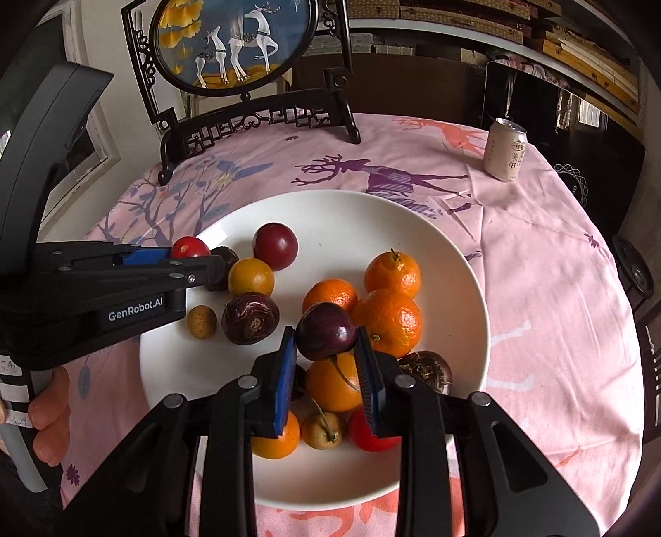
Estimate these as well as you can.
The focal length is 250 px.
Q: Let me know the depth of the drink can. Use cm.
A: ~27.0cm
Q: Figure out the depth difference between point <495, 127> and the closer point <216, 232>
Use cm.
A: ~4.5cm
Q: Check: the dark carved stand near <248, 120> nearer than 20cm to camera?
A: nope
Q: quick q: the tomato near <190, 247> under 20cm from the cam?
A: yep
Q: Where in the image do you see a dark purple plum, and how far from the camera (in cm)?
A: <326, 331>, 10.8cm
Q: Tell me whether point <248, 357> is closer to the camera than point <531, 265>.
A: yep
